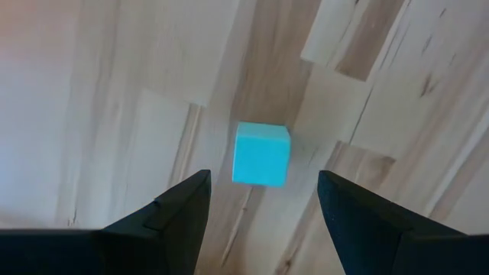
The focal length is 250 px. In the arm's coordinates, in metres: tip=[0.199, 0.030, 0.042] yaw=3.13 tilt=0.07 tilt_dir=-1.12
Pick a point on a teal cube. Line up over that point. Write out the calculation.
Teal cube: at (261, 155)
Going straight down, the gripper lands at: (266, 160)
Error right in the image ≈ -0.003 m
Error up in the image ≈ 0.003 m
Image right, in the arm's axes = (cos(yaw), sin(yaw)) = (cos(3.13), sin(3.13)) = (-1.000, 0.012)
Image up, in the arm's axes = (-sin(yaw), cos(yaw)) = (-0.012, -1.000)
Move = error right · image right + error up · image up = -0.003 · (-1.000, 0.012) + 0.003 · (-0.012, -1.000) = (0.003, -0.003) m
Target = tip + move = (0.199, 0.030) + (0.003, -0.003) = (0.202, 0.027) m
Length of the move = √(0.003² + (-0.003)²) = 0.004 m
Lined up before the move (within 0.02 m)? 0.004 < 0.02, so yes
